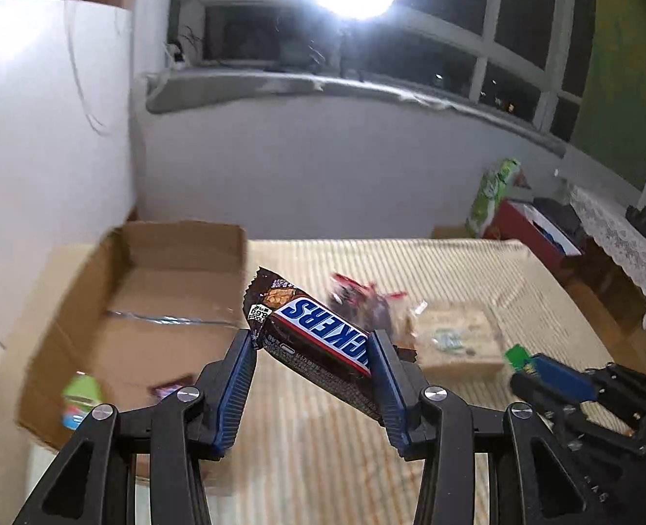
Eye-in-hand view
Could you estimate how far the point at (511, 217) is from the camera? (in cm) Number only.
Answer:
81.0
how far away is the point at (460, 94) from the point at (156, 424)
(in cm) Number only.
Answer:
187.5
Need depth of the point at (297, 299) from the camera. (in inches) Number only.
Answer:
4.6
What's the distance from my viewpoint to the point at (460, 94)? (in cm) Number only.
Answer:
140.3
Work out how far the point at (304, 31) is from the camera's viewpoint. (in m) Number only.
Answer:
1.077
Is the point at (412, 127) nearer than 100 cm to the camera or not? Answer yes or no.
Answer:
yes
